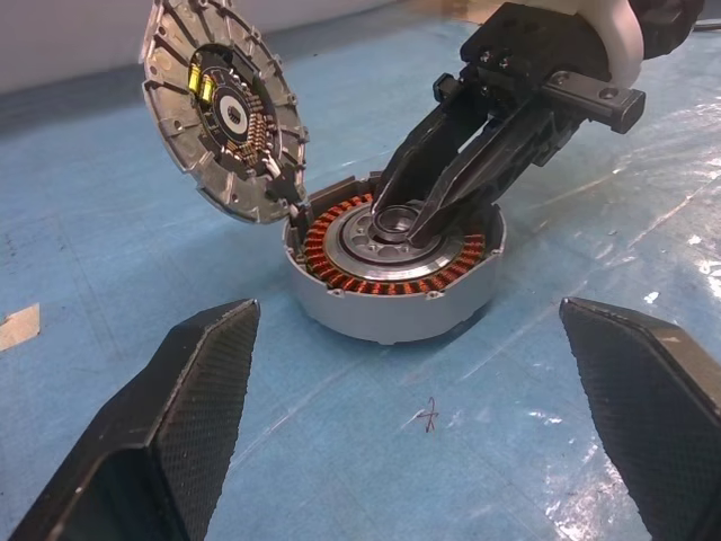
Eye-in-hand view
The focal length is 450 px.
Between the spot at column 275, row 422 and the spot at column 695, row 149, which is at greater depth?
spot at column 695, row 149
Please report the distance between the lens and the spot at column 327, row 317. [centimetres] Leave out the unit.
17.3
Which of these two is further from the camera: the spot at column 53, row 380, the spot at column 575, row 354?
spot at column 53, row 380
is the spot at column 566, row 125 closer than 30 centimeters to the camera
Yes.
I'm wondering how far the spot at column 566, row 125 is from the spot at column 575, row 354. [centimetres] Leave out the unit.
12.7
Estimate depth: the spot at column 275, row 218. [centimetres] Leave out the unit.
18.6
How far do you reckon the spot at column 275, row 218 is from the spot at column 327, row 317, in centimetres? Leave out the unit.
4.8
